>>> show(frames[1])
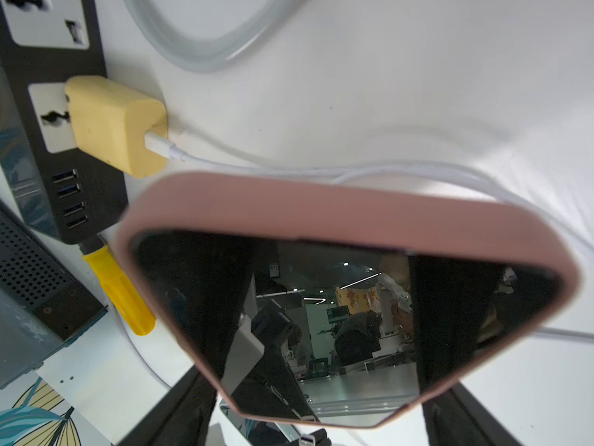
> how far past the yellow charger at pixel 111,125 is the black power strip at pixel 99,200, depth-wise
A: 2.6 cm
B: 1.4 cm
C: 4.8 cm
C
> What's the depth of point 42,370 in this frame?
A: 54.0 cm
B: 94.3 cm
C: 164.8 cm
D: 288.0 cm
A
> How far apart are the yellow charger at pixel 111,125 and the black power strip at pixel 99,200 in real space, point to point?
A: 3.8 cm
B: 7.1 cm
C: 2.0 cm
B
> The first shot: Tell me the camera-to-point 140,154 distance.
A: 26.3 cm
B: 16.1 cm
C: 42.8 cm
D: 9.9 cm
B
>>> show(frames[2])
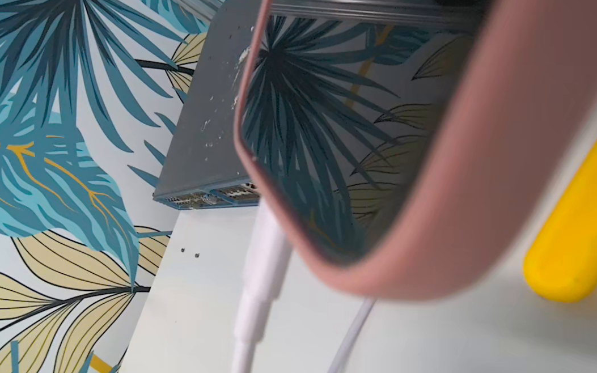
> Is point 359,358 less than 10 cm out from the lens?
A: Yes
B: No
B
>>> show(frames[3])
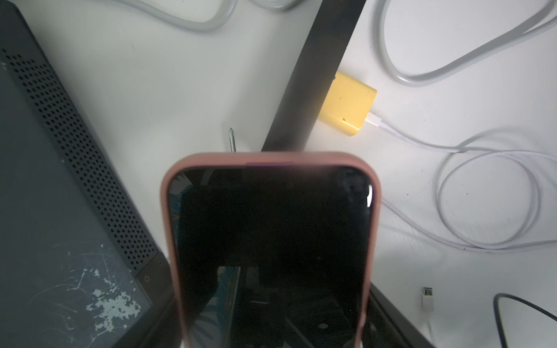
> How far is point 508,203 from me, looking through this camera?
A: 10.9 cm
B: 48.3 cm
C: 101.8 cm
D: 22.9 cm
D
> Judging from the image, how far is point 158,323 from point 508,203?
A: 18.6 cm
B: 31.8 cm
B
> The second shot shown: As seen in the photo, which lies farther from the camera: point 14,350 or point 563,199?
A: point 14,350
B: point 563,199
A
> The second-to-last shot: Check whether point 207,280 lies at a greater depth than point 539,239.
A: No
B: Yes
B
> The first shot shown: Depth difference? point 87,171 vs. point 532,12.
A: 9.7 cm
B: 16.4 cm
A
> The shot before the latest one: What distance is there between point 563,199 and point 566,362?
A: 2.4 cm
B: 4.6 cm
B
